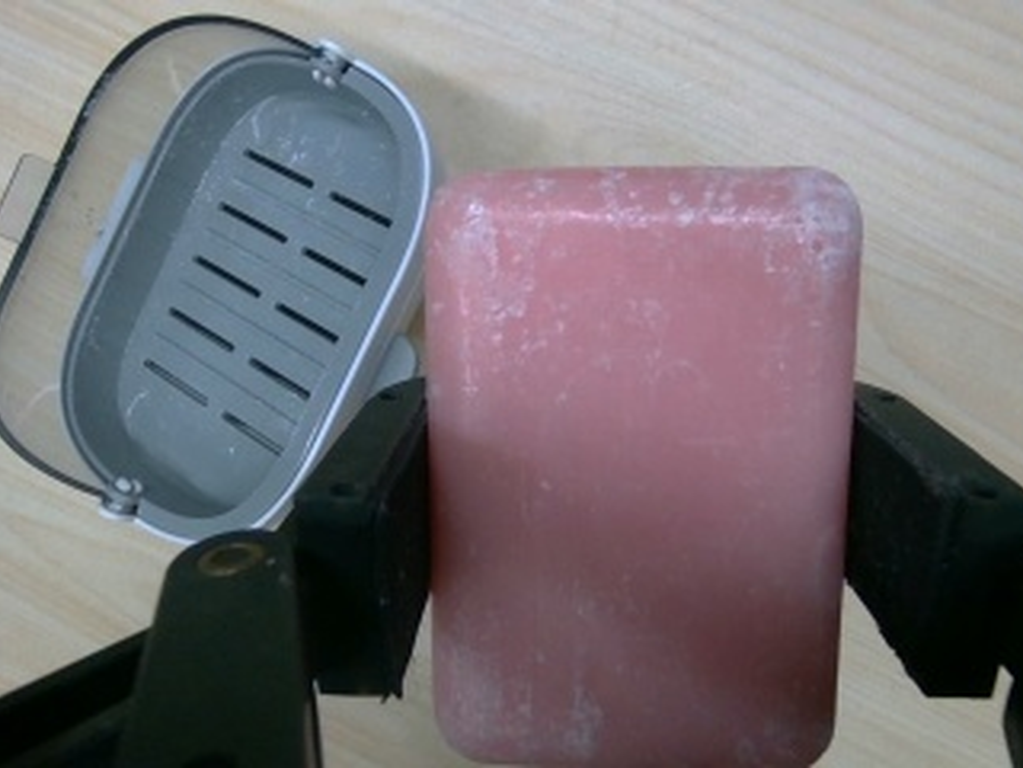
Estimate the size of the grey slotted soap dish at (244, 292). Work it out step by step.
Actual span: about 12.7 cm
Edge pixels: (122, 514), (336, 49)
Span in the image = sqrt((336 - 122)^2 + (514 - 49)^2) = 512 px
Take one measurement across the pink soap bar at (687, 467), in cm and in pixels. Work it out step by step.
Actual span: about 4.9 cm
Edge pixels: (433, 467), (845, 467)
Span in the image = 845 - 433 = 412 px
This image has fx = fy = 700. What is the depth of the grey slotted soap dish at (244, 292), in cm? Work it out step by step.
Distance = focal length * actual span / span in the image = 700 * 12.7 / 512 = 17.4 cm
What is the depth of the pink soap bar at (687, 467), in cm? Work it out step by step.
Distance = focal length * actual span / span in the image = 700 * 4.9 / 412 = 8.3 cm
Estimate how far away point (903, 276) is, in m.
0.21
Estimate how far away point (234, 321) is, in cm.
19.0
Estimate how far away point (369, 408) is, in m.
0.09
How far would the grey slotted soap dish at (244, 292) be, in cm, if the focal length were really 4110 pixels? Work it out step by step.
Distance = focal length * actual span / span in the image = 4110 * 12.7 / 512 = 101.9 cm
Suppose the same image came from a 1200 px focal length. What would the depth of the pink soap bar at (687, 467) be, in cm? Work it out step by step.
Distance = focal length * actual span / span in the image = 1200 * 4.9 / 412 = 14.3 cm
